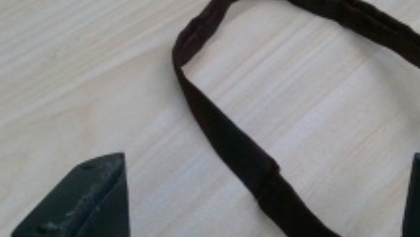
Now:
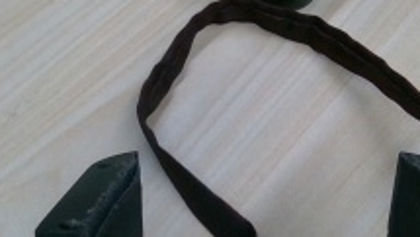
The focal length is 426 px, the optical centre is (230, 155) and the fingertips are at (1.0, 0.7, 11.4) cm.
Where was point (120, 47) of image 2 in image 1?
[159, 9]
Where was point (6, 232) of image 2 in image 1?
[33, 155]
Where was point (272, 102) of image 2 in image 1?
[299, 65]
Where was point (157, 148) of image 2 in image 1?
[190, 90]
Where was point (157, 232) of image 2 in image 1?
[180, 167]
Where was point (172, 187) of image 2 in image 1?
[198, 127]
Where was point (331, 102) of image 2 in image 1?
[355, 70]
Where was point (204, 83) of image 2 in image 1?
[235, 44]
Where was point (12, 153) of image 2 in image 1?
[48, 88]
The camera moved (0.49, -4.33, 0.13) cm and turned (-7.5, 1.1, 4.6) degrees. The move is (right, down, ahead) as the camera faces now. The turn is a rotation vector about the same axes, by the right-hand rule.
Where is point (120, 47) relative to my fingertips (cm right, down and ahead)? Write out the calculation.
Same point in image 1: (159, 9)
Lens distortion: small
Corrected for the turn = (159, 9) rotated by (7.5, -1.1, -4.6) degrees = (132, -50)
Disparity in y = -50 - 47 = -97 px
Pixels from centre = -50 - 155 = -205 px
Depth = (focal length × move down - pixels from centre × move ahead) / disparity = (426 × (-4.33) - (-205) × 0.13) / (-97) = (-1844.58 - (-26.65)) / (-97) = -1817.93 / (-97) = 18.7 cm
Right of the camera = (x - centre x) × depth / focal length = (120 - 230) × 18.7 / 426 = -4.8 cm
Down from the camera = (y - centre y) × depth / focal length = (47 - 155) × 18.7 / 426 = -4.7 cm
From the fingertips = (right, down, depth) - fingertips = (-4.8, -4.7, 18.7) - (1.0, 0.7, 11.4) = (-5.8, -5.4, 7.3) cm
If I closed now, would that point be between the fingertips? no
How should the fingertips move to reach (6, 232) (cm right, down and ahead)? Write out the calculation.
Same point in image 1: (33, 155)
Lens distortion: small
Corrected for the turn = (33, 155) rotated by (7.5, -1.1, -4.6) degrees = (20, 115)
Disparity in y = 115 - 232 = -117 px
Pixels from centre = 115 - 155 = -40 px
Depth = (focal length × move down - pixels from centre × move ahead) / disparity = (426 × (-4.33) - (-40) × 0.13) / (-117) = (-1844.58 - (-5.2)) / (-117) = -1839.38 / (-117) = 15.7 cm
Right of the camera = (x - centre x) × depth / focal length = (6 - 230) × 15.7 / 426 = -8.3 cm
Down from the camera = (y - centre y) × depth / focal length = (232 - 155) × 15.7 / 426 = 2.8 cm
From the fingertips = (right, down, depth) - fingertips = (-8.3, 2.8, 15.7) - (1.0, 0.7, 11.4) = (-9.3, 2.1, 4.3) cm
If I closed now, would that point be between the fingertips? no
